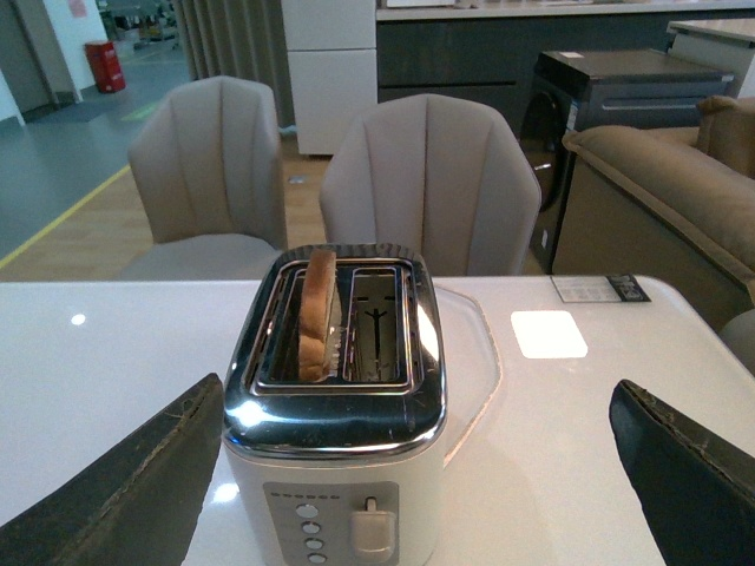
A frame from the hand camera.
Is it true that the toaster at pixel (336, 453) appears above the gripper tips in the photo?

no

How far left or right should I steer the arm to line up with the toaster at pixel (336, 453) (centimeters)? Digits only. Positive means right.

-3.2

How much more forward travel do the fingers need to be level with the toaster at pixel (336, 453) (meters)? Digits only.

0.112

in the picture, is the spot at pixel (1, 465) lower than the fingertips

yes

